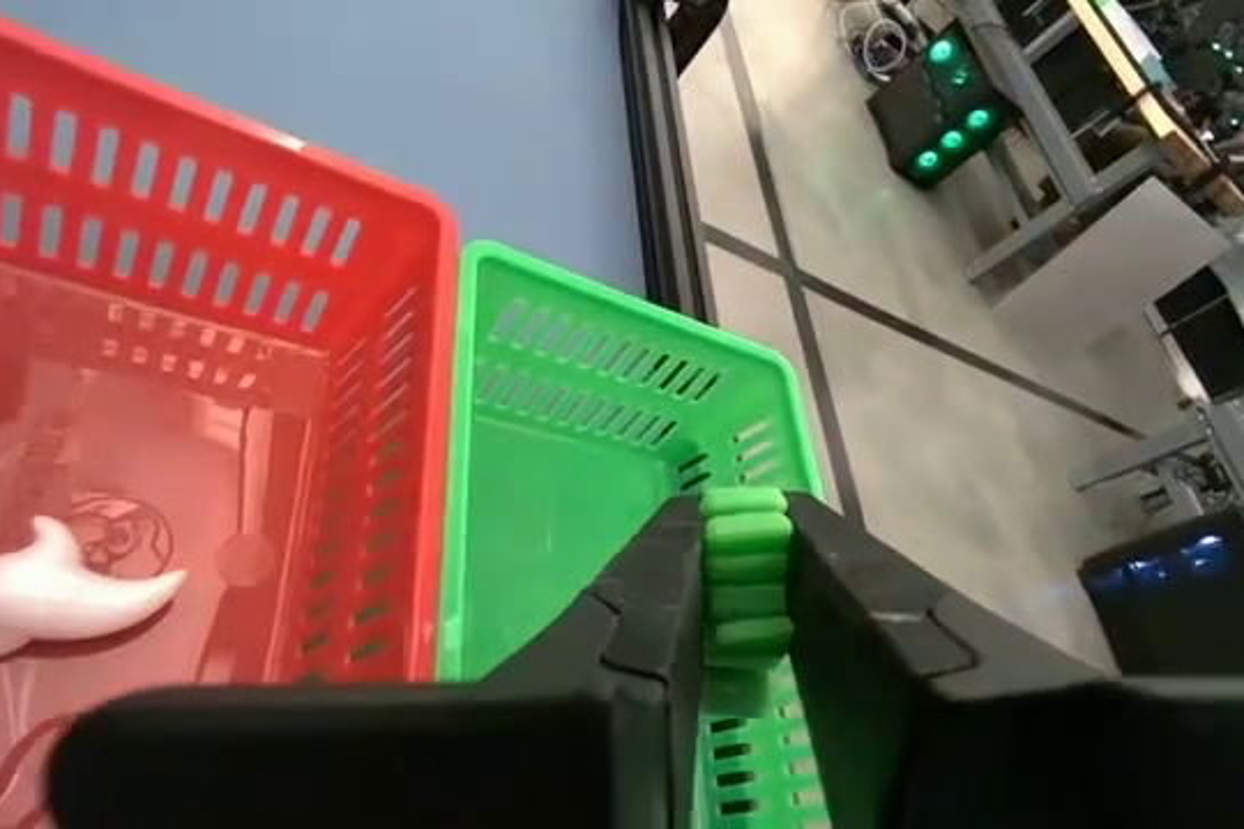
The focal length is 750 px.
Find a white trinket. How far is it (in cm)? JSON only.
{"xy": [51, 599], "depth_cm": 13.7}
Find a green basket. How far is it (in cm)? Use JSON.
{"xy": [593, 438], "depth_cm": 24.6}
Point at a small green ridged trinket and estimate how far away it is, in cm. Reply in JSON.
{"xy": [742, 576], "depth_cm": 9.6}
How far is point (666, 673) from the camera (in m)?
0.061
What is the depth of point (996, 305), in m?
3.045
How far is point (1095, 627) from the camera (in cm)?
221.7
